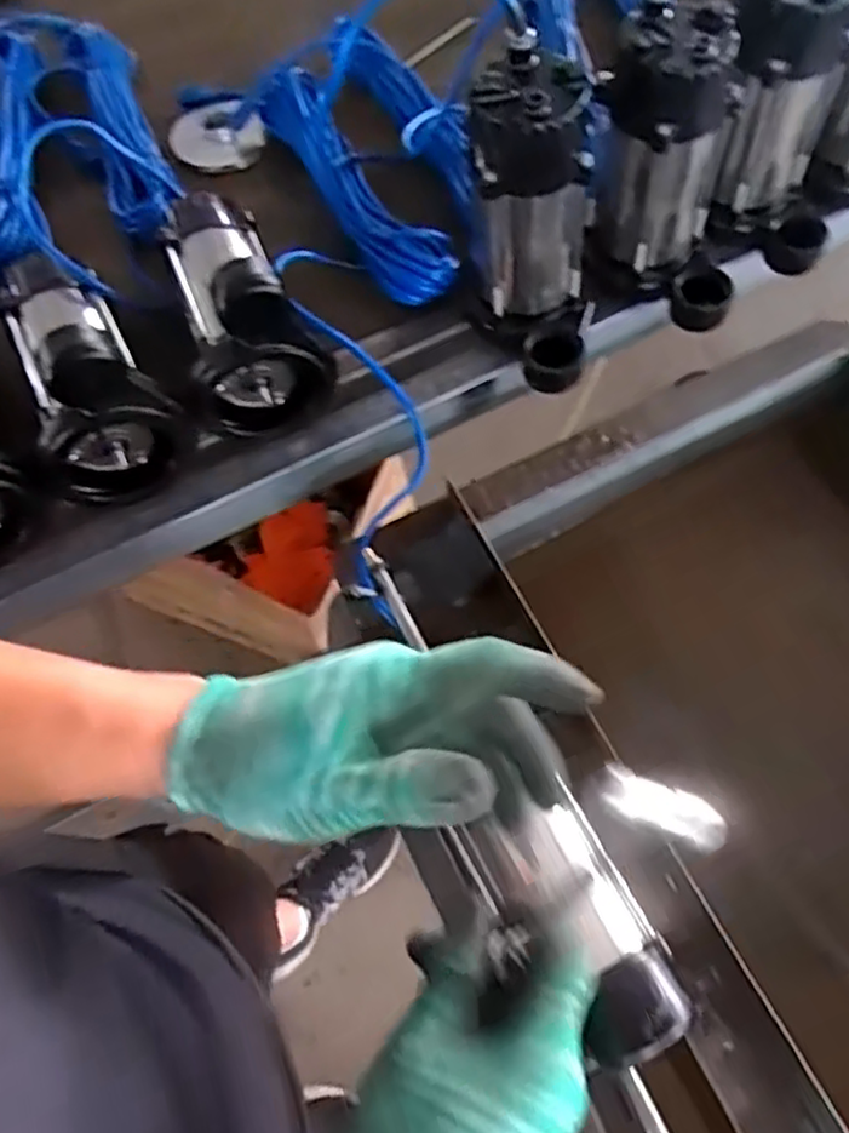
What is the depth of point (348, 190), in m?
0.786
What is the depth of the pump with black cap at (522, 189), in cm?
66.8
